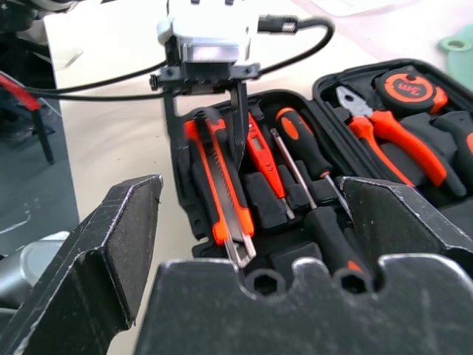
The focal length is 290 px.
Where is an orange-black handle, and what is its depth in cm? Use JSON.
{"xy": [360, 126], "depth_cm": 26.3}
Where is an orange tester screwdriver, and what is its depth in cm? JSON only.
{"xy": [259, 148], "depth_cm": 26.2}
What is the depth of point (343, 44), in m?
0.404
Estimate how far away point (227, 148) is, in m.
0.251
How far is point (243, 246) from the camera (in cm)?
20.3
